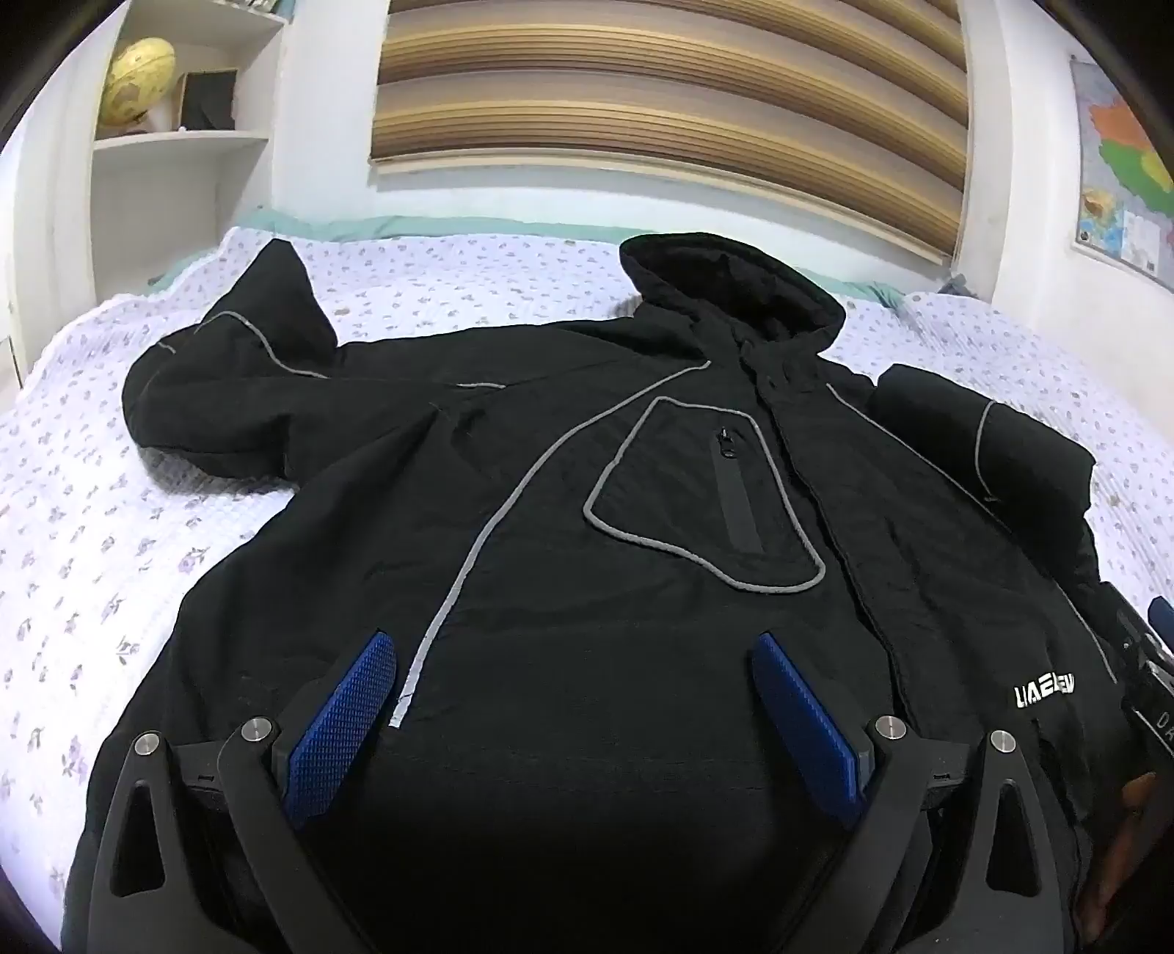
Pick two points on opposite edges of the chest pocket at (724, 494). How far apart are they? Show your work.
True span ≈ 10.4 cm
Edge pixels: (617, 450), (801, 525)
Apparent span = √((801 - 617)² + (525 - 450)²) = 199 px
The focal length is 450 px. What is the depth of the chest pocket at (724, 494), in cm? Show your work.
Depth = focal length × true span / apparent span = 450 × 10.4 / 199 = 23.5 cm
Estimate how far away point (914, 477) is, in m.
0.26
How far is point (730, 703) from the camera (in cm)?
11.4
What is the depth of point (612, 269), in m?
0.68
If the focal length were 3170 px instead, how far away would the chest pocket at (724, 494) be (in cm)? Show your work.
Depth = focal length × true span / apparent span = 3170 × 10.4 / 199 = 165.7 cm
